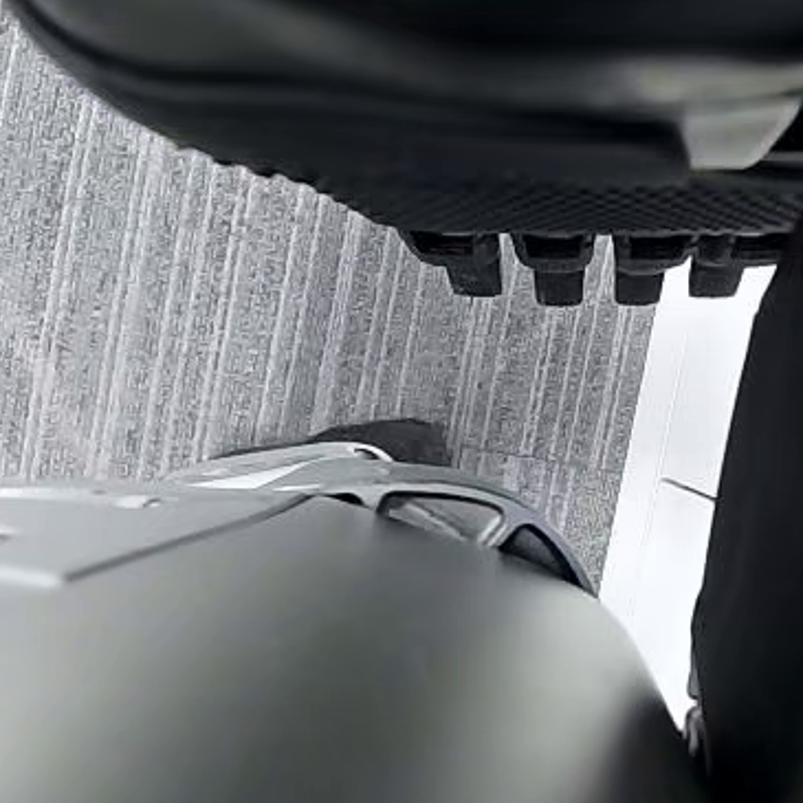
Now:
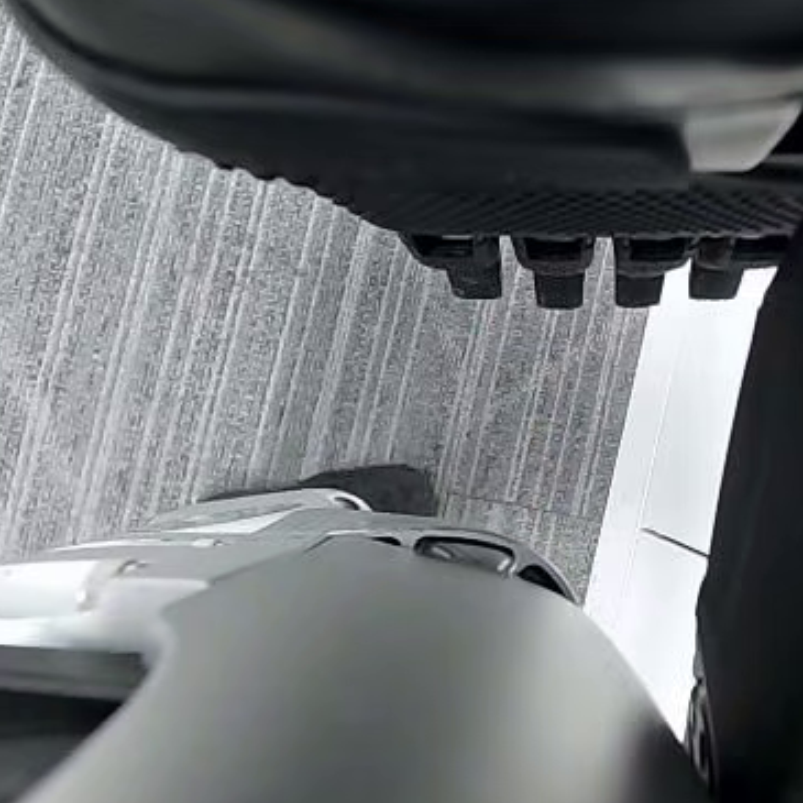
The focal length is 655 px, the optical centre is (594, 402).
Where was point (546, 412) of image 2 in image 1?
[561, 360]
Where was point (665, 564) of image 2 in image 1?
[685, 512]
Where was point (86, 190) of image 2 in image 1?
[74, 140]
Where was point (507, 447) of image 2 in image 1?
[520, 398]
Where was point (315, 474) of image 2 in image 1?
[325, 429]
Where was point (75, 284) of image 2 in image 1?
[70, 240]
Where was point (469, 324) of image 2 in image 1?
hidden
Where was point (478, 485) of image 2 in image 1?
[492, 437]
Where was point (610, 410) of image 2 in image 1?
[628, 357]
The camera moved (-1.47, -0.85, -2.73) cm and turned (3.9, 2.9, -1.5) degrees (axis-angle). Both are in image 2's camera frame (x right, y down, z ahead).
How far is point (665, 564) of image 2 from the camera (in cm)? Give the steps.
Match in image 1: (685, 512)
Lens distortion: small
With the camera's turn undone = (685, 512) rotated by (-3.9, -2.9, 1.5) degrees = (649, 560)
Parallax in x = 649 - 665 = -16 px
Pixels from centre = 649 - 594 = 55 px
Depth = (focal length * move right - pixels from centre * move ahead) / parallax = (655 * (-1.47) - 55 * (-2.73)) / (-16) = (-962.85 - (-150.15)) / (-16) = -812.7 / (-16) = 50.8 cm
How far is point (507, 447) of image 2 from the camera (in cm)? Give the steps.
Match in image 1: (520, 398)
Lens distortion: small
With the camera's turn undone = (520, 398) rotated by (-3.9, -2.9, 1.5) degrees = (486, 440)
Parallax in x = 486 - 507 = -21 px
Pixels from centre = 486 - 594 = -108 px
Depth = (focal length * move right - pixels from centre * move ahead) / parallax = (655 * (-1.47) - (-108) * (-2.73)) / (-21) = (-962.85 - 294.84) / (-21) = -1257.69 / (-21) = 59.9 cm
